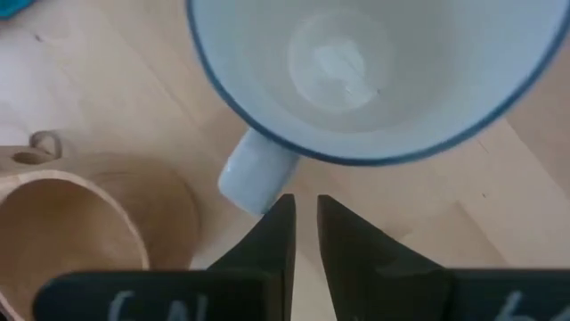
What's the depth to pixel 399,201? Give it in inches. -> Approx. 6.8 in
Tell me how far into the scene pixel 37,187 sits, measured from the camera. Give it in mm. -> Approx. 140 mm
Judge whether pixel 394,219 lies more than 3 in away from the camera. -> Yep
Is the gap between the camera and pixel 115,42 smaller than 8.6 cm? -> Nope
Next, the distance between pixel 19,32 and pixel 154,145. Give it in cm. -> Approx. 11.7 cm
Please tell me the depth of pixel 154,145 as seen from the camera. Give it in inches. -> Approx. 7.4 in
